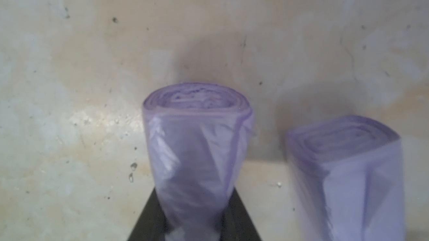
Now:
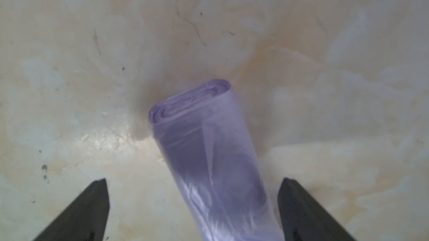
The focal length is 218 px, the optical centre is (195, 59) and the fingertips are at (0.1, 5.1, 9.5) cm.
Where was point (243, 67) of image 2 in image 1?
[385, 108]
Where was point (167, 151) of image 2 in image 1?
[318, 188]
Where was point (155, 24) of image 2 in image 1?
[312, 46]
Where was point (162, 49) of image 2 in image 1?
[309, 74]
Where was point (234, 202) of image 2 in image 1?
out of view
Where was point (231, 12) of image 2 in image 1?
[395, 53]
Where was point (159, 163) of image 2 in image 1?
[260, 187]
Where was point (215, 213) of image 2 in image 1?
out of view
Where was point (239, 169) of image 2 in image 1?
[392, 223]
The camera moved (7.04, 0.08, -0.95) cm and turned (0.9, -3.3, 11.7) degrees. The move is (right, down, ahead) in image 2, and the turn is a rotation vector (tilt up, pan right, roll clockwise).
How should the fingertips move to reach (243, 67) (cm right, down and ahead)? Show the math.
Match in image 1: (385, 108)
Lens distortion: small
With the camera's turn undone = (385, 108) rotated by (-0.9, 3.3, -11.7) degrees = (416, 71)
Shift in x = 416 - 243 = 173 px
Pixels from centre = 416 - 195 = 221 px
Depth = (focal length · move right - pixels from centre · move ahead) / shift = (218 · 7.04 - 221 · (-0.95)) / 173 = (1534.72 - (-209.95)) / 173 = 1744.67 / 173 = 10.1 cm
Right of the camera = (x - centre x) · depth / focal length = (243 - 195) · 10.1 / 218 = 2.2 cm
Down from the camera = (y - centre y) · depth / focal length = (67 - 59) · 10.1 / 218 = 0.4 cm
From the fingertips = (right, down, depth) - fingertips = (2.2, 0.4, 10.1) - (0.1, 5.1, 9.5) = (2.1, -4.7, 0.6) cm
Between the fingers? no
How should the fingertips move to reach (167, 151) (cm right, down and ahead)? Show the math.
Match in image 1: (318, 188)
Lens distortion: small
With the camera's turn undone = (318, 188) rotated by (-0.9, 3.3, -11.7) degrees = (362, 167)
Shift in x = 362 - 167 = 195 px
Pixels from centre = 362 - 195 = 167 px
Depth = (focal length · move right - pixels from centre · move ahead) / shift = (218 · 7.04 - 167 · (-0.95)) / 195 = (1534.72 - (-158.65)) / 195 = 1693.37 / 195 = 8.7 cm
Right of the camera ≈ -1.1 cm
Down from the camera ≈ 3.4 cm
From the fingertips = (right, down, depth) - fingertips = (-1.1, 3.4, 8.7) - (0.1, 5.1, 9.5) = (-1.2, -1.7, -0.8) cm
Between the fingers? no
